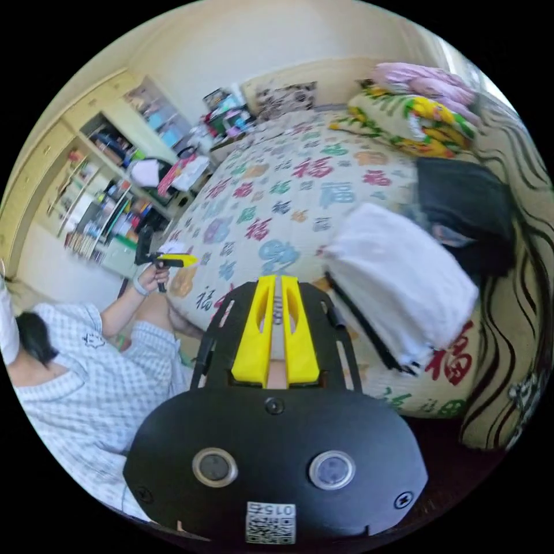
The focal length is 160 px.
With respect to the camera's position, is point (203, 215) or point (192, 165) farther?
point (192, 165)

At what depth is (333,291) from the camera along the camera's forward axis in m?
0.41

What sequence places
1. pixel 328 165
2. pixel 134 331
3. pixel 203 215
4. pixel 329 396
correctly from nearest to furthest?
pixel 329 396 < pixel 134 331 < pixel 328 165 < pixel 203 215

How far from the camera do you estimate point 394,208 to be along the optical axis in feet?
1.54

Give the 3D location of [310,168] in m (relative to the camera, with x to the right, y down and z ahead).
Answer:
(0.168, -0.578, 0.706)

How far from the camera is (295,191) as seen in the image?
665mm

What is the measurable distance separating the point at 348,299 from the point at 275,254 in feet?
1.01

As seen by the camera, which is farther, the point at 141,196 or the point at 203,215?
the point at 141,196

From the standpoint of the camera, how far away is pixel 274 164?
0.85m

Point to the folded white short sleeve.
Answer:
[404, 277]

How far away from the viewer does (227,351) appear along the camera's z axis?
6.8 cm

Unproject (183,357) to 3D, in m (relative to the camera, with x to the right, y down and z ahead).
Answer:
(-0.383, 0.309, 0.557)

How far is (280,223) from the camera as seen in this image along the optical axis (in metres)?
0.61

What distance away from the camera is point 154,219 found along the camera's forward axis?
193.7 centimetres

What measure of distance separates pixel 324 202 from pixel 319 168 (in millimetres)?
275

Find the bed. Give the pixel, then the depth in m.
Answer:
(288, 190), 0.682 m

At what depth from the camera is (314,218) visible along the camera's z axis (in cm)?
56.8

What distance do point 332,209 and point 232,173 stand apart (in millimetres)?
874

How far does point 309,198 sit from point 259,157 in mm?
706
